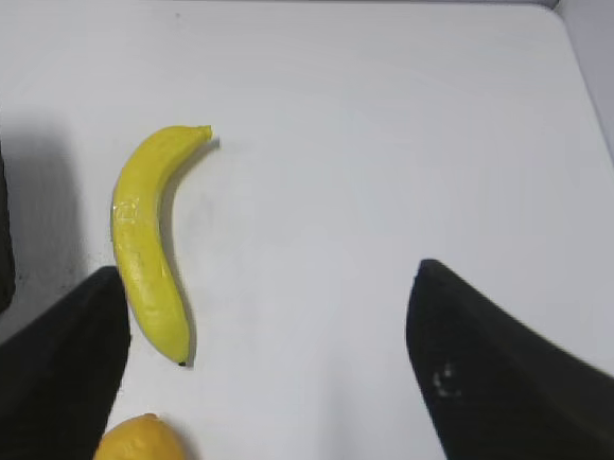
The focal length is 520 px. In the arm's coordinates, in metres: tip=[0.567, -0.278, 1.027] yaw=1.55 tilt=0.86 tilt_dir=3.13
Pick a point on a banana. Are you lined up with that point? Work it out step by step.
Banana: pixel (155, 302)
Spot straight below the gripper: (269, 391)
Offset right in the picture ≈ -0.071 m
Offset up in the picture ≈ 0.052 m
Picture right, in the arm's axes = (cos(yaw), sin(yaw)) = (cos(1.55), sin(1.55)) = (0.021, 1.000)
Picture up, in the arm's axes = (-sin(yaw), cos(yaw)) = (-1.000, 0.021)
Move = offset right · picture right + offset up · picture up = -0.071 · (0.021, 1.000) + 0.052 · (-1.000, 0.021) = (-0.053, -0.070) m
New position = tip + move = (0.567, -0.278) + (-0.053, -0.070) = (0.514, -0.348) m
Length of the move = √((-0.053)² + (-0.070)²) = 0.088 m
Lined up (within 0.02 m)? 0.088 ≥ 0.02, so no
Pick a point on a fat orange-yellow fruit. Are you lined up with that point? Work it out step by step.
Fat orange-yellow fruit: pixel (141, 445)
Spot straight below the gripper: (269, 391)
Offset right in the picture ≈ -0.069 m
Offset up in the picture ≈ -0.029 m
Picture right, in the arm's axes = (cos(yaw), sin(yaw)) = (cos(1.55), sin(1.55)) = (0.021, 1.000)
Picture up, in the arm's axes = (-sin(yaw), cos(yaw)) = (-1.000, 0.021)
Move = offset right · picture right + offset up · picture up = -0.069 · (0.021, 1.000) + (-0.029) · (-1.000, 0.021) = (0.028, -0.070) m
New position = tip + move = (0.567, -0.278) + (0.028, -0.070) = (0.595, -0.348) m
Length of the move = √(0.028² + (-0.070)²) = 0.075 m
Lined up (within 0.02 m)? 0.075 ≥ 0.02, so no
